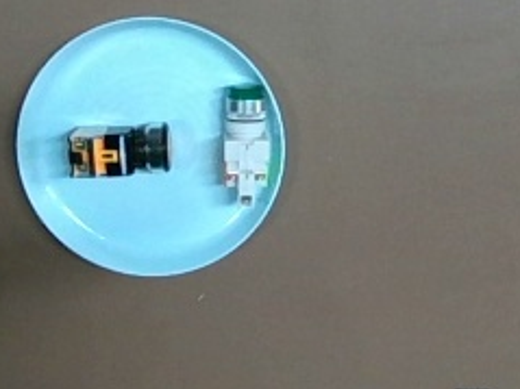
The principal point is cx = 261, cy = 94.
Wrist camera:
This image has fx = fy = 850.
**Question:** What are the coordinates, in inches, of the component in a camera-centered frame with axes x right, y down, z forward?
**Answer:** (-0.4, 1.4, 22.4)

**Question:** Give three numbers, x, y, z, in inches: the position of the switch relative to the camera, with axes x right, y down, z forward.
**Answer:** (-3.8, 1.6, 22.3)

